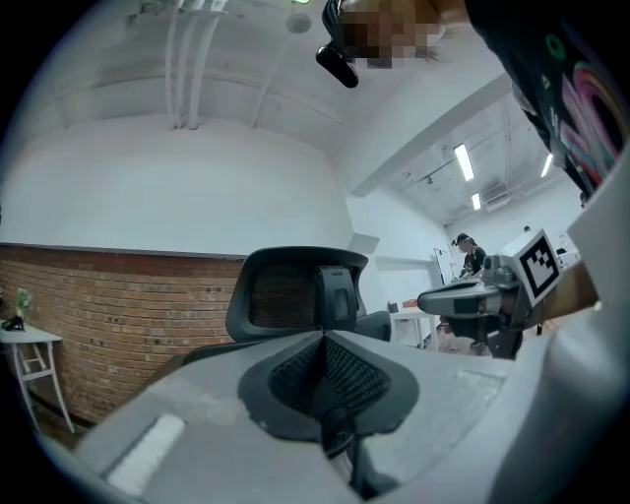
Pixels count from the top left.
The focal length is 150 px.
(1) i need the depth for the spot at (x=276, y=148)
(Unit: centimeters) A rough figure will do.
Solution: 153 centimeters
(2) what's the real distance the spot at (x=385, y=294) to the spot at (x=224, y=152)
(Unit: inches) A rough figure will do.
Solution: 97 inches
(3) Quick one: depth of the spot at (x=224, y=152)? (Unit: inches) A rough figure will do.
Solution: 46 inches
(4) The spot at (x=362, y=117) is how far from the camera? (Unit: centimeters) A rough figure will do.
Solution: 134 centimeters
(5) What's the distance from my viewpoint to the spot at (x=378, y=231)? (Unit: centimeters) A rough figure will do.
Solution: 159 centimeters
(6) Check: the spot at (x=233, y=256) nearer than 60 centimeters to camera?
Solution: no
